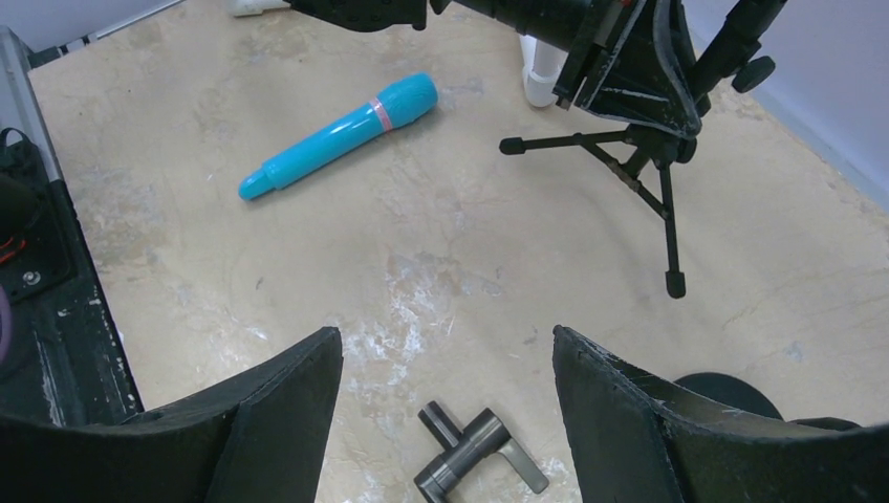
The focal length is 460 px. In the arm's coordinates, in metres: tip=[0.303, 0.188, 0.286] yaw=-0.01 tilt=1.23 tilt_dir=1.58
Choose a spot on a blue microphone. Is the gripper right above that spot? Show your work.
Blue microphone: pixel (406, 100)
Going straight down, the gripper lands at: (463, 412)
Error right in the picture ≈ -0.057 m
Error up in the picture ≈ 0.308 m
Picture right, in the arm's axes = (cos(yaw), sin(yaw)) = (cos(-0.01), sin(-0.01)) = (1.000, -0.010)
Picture up, in the arm's axes = (-sin(yaw), cos(yaw)) = (0.010, 1.000)
Move = error right × picture right + error up × picture up = -0.057 × (1.000, -0.010) + 0.308 × (0.010, 1.000) = (-0.054, 0.309) m
Target = tip + move = (0.303, 0.188) + (-0.054, 0.309) = (0.249, 0.497) m
Distance to move = √((-0.054)² + 0.309²) = 0.314 m
Lined up (within 0.02 m)? 0.314 ≥ 0.02, so no
